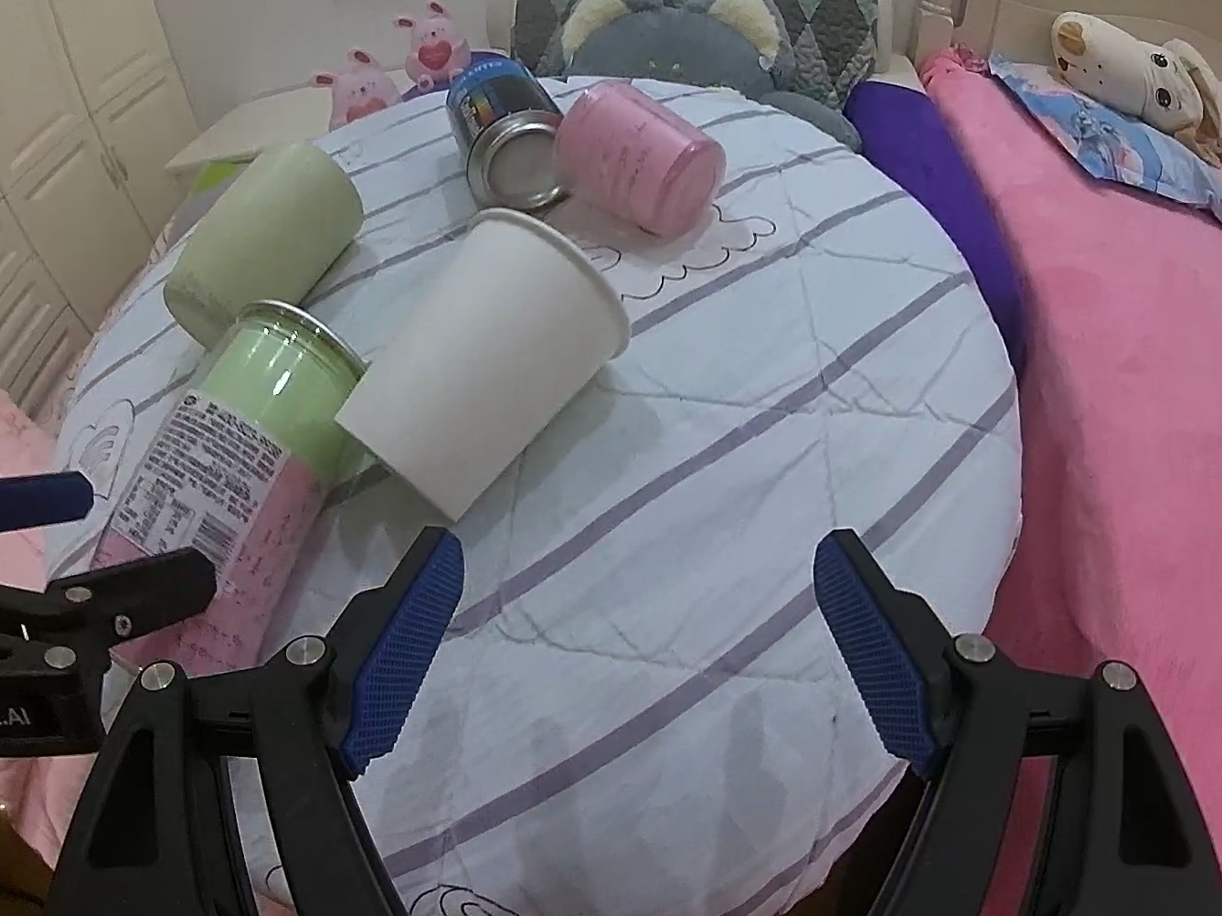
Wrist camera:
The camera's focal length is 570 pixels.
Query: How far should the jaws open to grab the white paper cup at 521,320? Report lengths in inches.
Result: around 2.2 in
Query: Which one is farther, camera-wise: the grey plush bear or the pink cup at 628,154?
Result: the grey plush bear
